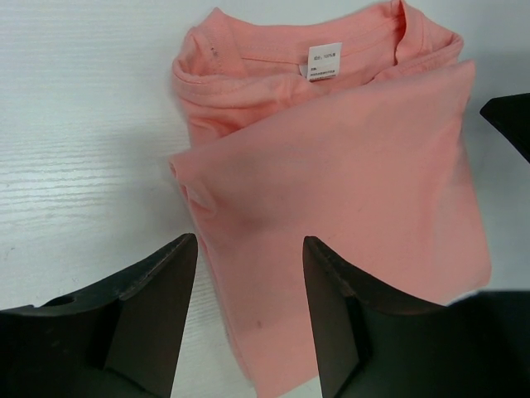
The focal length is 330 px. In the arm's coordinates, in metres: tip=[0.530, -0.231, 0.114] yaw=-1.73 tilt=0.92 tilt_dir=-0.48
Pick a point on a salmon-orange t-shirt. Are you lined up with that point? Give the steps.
Salmon-orange t-shirt: at (350, 159)
Spot straight below the gripper: (214, 228)
Error right in the image ≈ 0.093 m
Error up in the image ≈ 0.046 m
Image right, in the arm's axes = (cos(yaw), sin(yaw)) = (cos(-1.73), sin(-1.73)) = (-0.159, -0.987)
Image up, in the arm's axes = (-sin(yaw), cos(yaw)) = (0.987, -0.159)
Move = error right × image right + error up × image up = 0.093 × (-0.159, -0.987) + 0.046 × (0.987, -0.159) = (0.031, -0.099) m
Goal = tip + move = (0.530, -0.231) + (0.031, -0.099) = (0.561, -0.330) m
Distance to move = √(0.031² + (-0.099)²) = 0.104 m
Lined up (within 0.02 m)? 0.104 ≥ 0.02, so no
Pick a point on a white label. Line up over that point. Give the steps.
White label: at (325, 57)
Spot straight below the gripper: (214, 228)
Error right in the image ≈ 0.072 m
Error up in the image ≈ 0.115 m
Image right, in the arm's axes = (cos(yaw), sin(yaw)) = (cos(-1.73), sin(-1.73)) = (-0.159, -0.987)
Image up, in the arm's axes = (-sin(yaw), cos(yaw)) = (0.987, -0.159)
Move = error right × image right + error up × image up = 0.072 × (-0.159, -0.987) + 0.115 × (0.987, -0.159) = (0.102, -0.089) m
Goal = tip + move = (0.530, -0.231) + (0.102, -0.089) = (0.632, -0.320) m
Distance to move = √(0.102² + (-0.089)²) = 0.135 m
Lined up before the move (within 0.02 m)? 0.135 ≥ 0.02, so no
